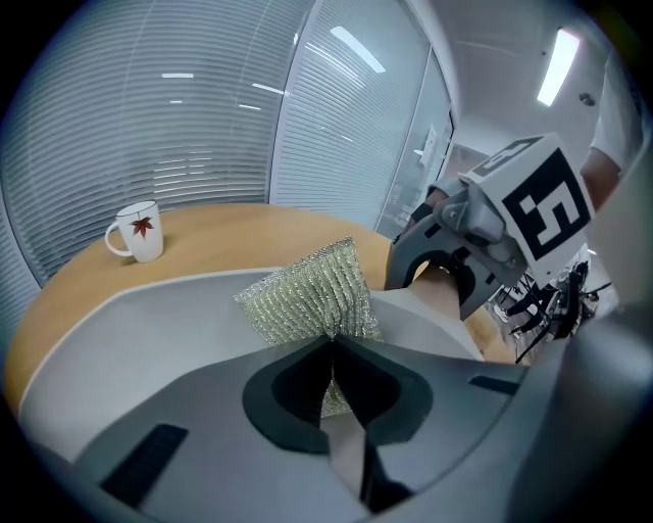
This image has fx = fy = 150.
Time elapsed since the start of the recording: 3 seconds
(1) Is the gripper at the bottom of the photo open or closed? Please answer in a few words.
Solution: Closed, gripping an item.
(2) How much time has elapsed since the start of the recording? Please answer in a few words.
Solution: 3 seconds
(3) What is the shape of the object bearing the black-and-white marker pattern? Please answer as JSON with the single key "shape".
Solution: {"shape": "cube"}
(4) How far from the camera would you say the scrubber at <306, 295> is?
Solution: 4.4 inches
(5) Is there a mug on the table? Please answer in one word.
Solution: Yes
